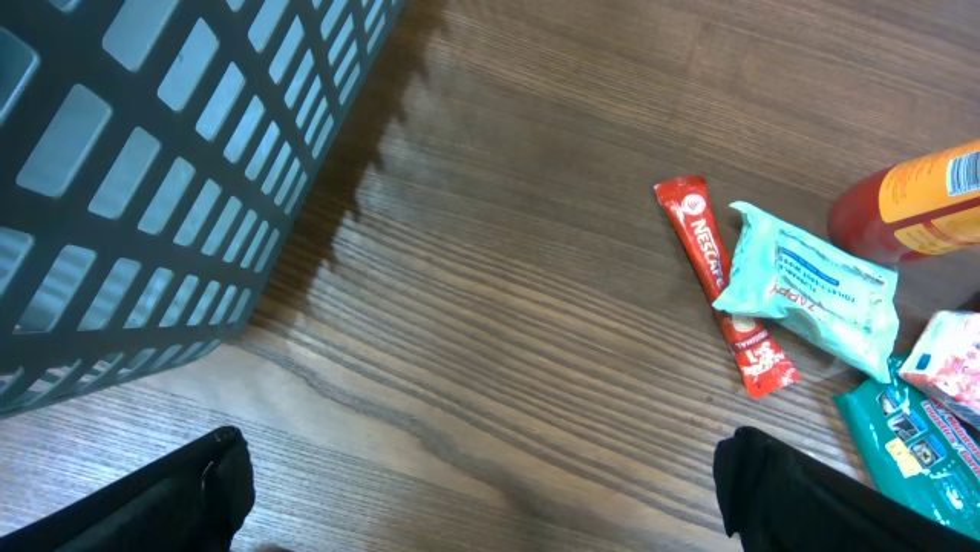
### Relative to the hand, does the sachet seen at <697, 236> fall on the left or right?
right

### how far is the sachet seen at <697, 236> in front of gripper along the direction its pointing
roughly 23.4 cm

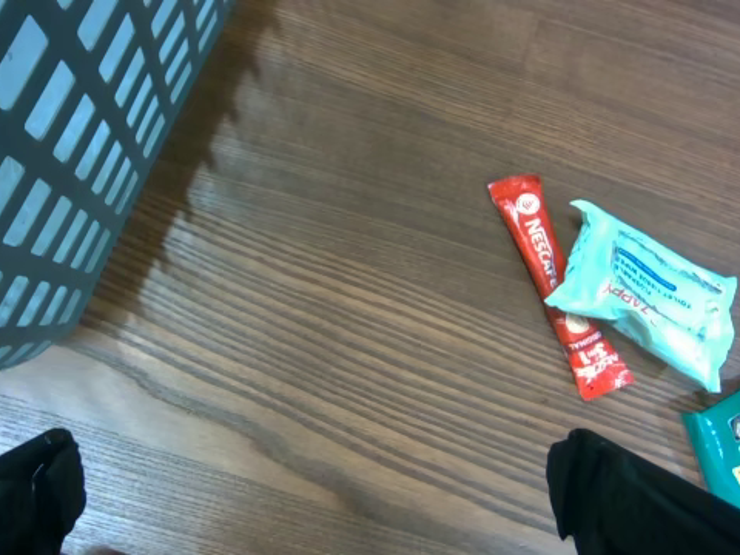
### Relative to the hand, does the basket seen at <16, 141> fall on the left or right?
left

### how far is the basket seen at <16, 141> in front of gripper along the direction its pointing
roughly 10.1 cm

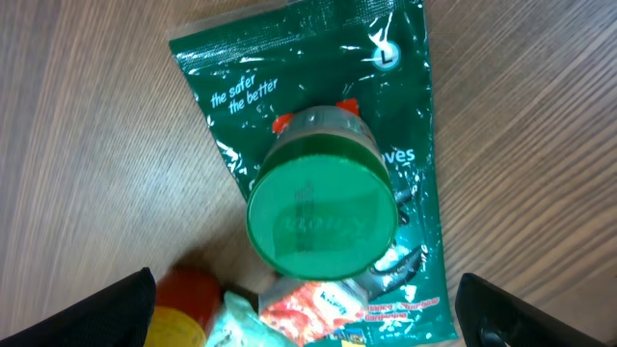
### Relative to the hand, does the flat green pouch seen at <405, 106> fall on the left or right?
right

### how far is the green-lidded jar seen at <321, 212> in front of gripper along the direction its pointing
roughly 4.0 cm

